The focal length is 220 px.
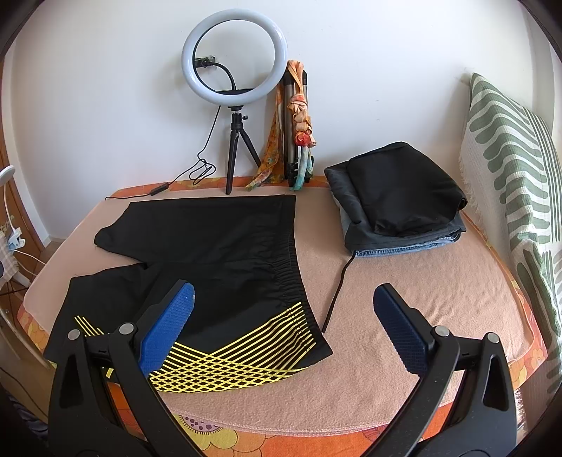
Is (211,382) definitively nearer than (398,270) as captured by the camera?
Yes

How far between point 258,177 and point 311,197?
0.501ft

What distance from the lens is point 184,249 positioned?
363 millimetres

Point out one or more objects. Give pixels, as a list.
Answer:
- pink blanket (403, 291)

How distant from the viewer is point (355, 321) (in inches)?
10.04

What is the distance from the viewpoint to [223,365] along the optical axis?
208 millimetres

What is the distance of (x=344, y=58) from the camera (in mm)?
429

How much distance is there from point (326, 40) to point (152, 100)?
1.726 ft

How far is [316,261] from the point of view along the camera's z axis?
0.350 m

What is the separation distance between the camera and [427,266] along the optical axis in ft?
1.048

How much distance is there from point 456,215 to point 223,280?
415mm

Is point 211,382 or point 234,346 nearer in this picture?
point 211,382

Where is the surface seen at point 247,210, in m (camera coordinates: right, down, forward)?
(-0.072, -0.028, 0.460)

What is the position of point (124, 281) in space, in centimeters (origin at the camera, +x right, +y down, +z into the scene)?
(-27.5, 10.1, 30.0)

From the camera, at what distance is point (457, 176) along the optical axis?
57.7cm

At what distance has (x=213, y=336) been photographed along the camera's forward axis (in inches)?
9.26

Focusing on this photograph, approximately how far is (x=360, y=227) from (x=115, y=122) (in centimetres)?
81.6

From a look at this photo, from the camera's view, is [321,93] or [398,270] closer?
[398,270]
